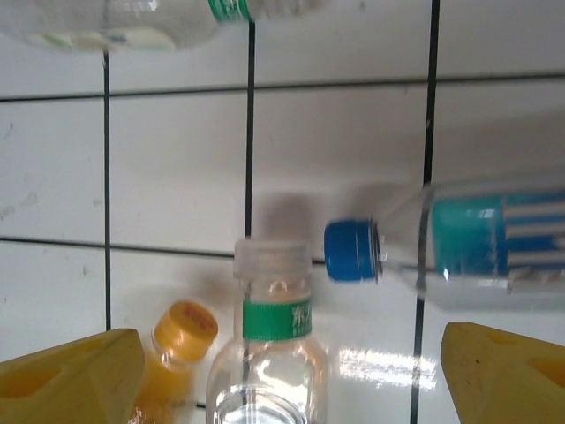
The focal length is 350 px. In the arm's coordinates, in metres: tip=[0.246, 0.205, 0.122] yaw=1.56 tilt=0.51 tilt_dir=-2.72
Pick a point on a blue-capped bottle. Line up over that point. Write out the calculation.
Blue-capped bottle: pixel (477, 248)
Spot straight below the gripper: (332, 274)
Gap right in the picture ≈ 0.062 m
Gap up in the picture ≈ 0.020 m
Picture right, in the arm's axes = (cos(yaw), sin(yaw)) = (cos(1.56), sin(1.56)) = (0.011, 1.000)
Picture up, in the arm's axes = (-sin(yaw), cos(yaw)) = (-1.000, 0.011)
Move = gap right × picture right + gap up × picture up = 0.062 × (0.011, 1.000) + 0.020 × (-1.000, 0.011) = (-0.019, 0.062) m
New position = tip + move = (0.246, 0.205) + (-0.019, 0.062) = (0.227, 0.267) m
Length of the move = √((-0.019)² + 0.062²) = 0.065 m
Lined up to begin with (within 0.02 m)? 0.065 ≥ 0.02, so no
